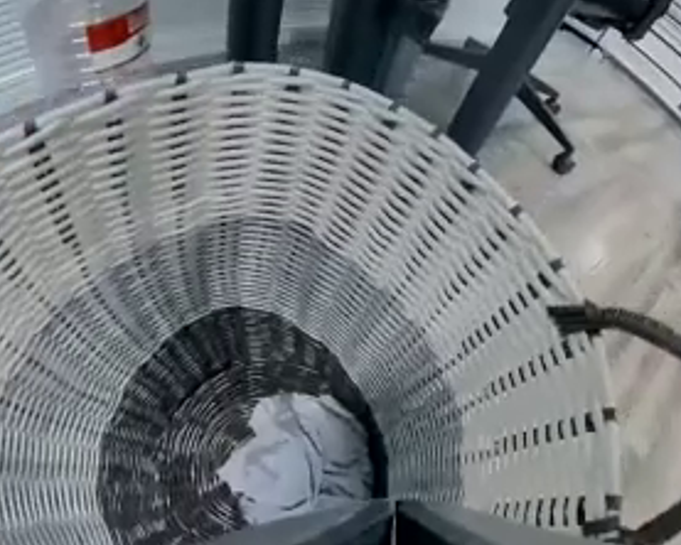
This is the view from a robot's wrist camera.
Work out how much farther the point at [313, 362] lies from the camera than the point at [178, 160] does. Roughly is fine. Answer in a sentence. The point at [313, 362] sits 19 cm further back.
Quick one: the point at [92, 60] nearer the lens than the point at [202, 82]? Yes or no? no
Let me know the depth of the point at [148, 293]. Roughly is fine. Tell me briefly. Approximately 34 cm.
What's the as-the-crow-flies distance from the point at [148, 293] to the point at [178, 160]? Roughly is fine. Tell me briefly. Somewhere around 14 cm.
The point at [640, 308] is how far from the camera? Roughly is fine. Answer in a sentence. I'd say 82 cm.
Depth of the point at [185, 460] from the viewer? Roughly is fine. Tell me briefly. About 44 cm.
